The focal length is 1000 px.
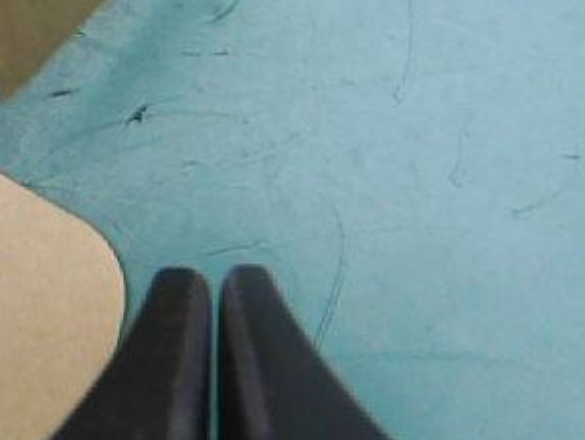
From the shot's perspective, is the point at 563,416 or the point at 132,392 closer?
the point at 132,392

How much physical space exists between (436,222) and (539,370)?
3.9 centimetres

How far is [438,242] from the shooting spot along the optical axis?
23.7 centimetres

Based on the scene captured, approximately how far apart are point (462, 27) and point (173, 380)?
168 millimetres

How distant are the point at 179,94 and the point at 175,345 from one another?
0.141 m

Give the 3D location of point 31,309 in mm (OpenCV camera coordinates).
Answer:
(-58, 20, 224)

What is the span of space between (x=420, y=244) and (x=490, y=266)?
0.054 ft

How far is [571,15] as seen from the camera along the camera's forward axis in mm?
245

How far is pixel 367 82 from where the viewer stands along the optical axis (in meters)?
0.238

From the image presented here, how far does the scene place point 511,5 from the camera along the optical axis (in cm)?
24.3

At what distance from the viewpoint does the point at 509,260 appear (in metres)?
0.238

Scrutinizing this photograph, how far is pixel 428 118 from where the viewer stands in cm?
23.9

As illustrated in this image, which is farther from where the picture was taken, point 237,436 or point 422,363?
point 422,363

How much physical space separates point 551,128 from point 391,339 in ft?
0.204

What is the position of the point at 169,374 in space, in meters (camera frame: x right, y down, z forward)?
(-0.011, 0.014, 0.094)

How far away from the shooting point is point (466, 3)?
0.795 feet

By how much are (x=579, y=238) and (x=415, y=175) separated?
0.039m

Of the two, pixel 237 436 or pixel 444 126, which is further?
pixel 444 126

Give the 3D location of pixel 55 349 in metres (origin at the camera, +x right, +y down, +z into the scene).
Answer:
(-0.052, 0.029, 0.224)

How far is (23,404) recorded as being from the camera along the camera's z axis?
8.76 inches

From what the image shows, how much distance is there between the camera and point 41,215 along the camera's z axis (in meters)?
0.226
